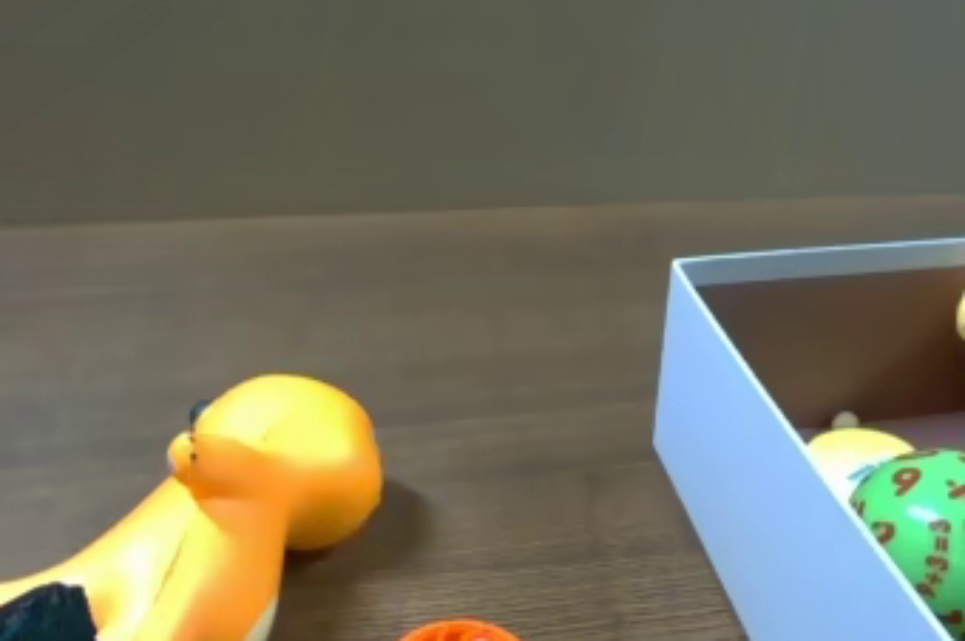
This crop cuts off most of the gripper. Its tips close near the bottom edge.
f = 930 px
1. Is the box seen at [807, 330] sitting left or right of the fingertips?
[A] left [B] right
B
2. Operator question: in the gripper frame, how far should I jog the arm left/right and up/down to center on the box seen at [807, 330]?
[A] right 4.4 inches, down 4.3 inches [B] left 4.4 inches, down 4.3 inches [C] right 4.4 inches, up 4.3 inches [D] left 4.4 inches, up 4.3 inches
A
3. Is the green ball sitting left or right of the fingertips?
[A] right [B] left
A
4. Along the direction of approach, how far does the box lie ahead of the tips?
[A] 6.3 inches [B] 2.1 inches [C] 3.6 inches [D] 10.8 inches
D
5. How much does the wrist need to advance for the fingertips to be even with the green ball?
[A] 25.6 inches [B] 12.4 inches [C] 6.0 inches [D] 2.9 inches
C
